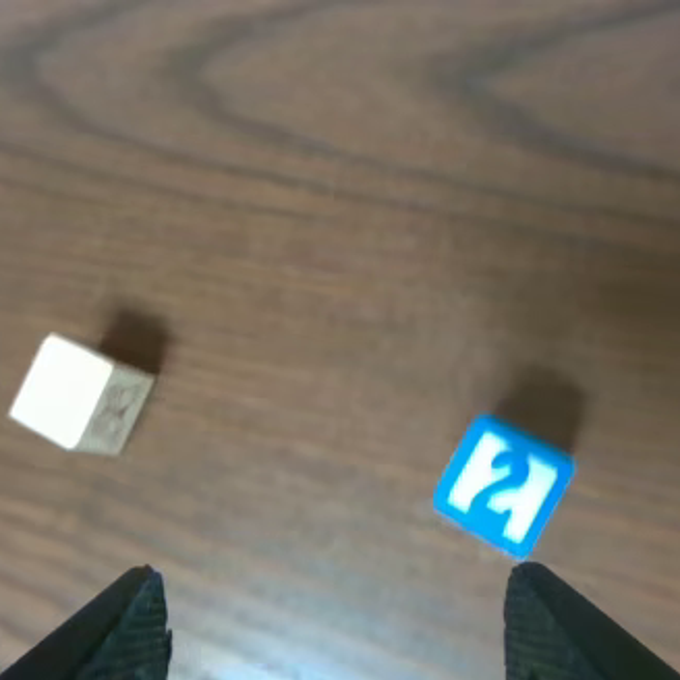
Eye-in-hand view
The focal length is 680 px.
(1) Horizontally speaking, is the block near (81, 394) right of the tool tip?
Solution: no
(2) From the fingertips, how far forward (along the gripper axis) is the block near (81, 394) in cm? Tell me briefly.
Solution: Approx. 12.5 cm.
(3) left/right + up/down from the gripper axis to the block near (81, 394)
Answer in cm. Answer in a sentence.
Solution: It's 8.1 cm to the left and 2.8 cm down in the gripper's frame.
